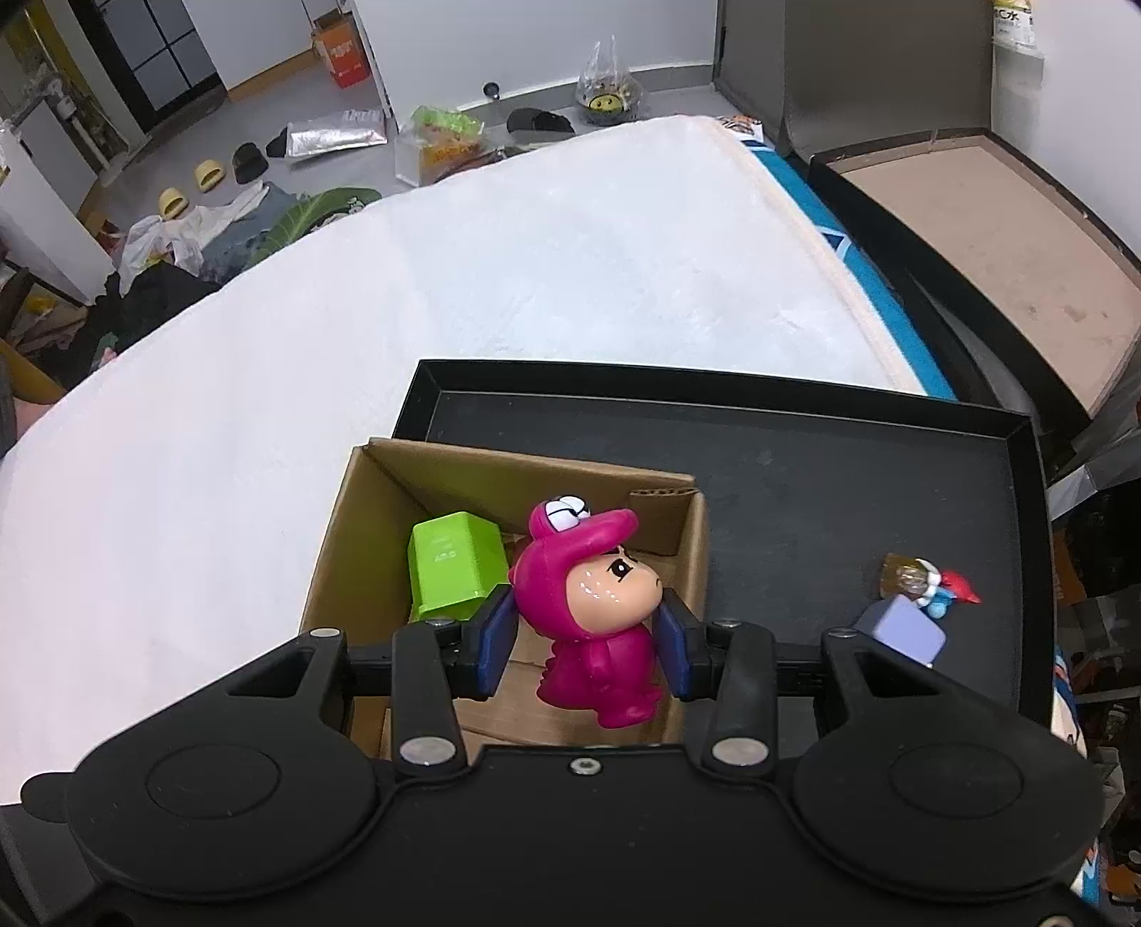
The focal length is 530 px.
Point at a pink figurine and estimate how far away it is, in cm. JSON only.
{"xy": [584, 593], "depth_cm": 12.0}
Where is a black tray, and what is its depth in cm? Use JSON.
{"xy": [818, 478], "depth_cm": 30.3}
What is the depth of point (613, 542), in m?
0.124
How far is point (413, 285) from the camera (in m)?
0.399
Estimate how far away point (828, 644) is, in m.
0.083
